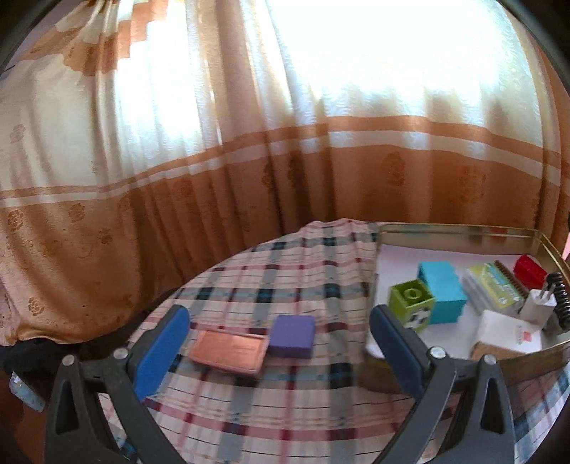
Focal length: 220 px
From the camera, how far is pixel [150, 168] (cm)?
80.7 cm
how far away is pixel [317, 333] from the camera in this shot
(Unit: cm)
20.3 cm
Compare the depth of pixel [333, 325] and pixel [171, 404]; which is closer to the camera?
pixel [171, 404]
How far is pixel [367, 256] from pixel [333, 325] (cm)?
12.8 cm
Looking at this photo, would you say pixel [146, 238] is nearer to the camera than pixel [367, 256]? Write 1 for yes and 0 for no.
0
From the viewpoint of this shot, is pixel [227, 362] under 11 cm away? Write 1 for yes and 0 for no.
0
